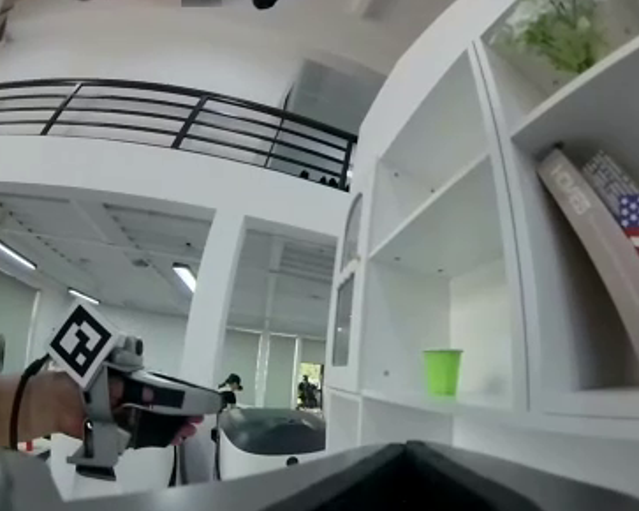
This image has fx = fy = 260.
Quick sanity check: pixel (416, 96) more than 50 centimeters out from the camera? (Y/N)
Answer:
Y
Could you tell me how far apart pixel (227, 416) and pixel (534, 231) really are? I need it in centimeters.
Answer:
139.9 centimeters
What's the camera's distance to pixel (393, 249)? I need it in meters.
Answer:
0.576 meters
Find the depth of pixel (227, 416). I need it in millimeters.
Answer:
1157 millimeters
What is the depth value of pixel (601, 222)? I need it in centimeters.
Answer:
15.5 centimeters
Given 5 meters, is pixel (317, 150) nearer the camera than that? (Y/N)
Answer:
Y
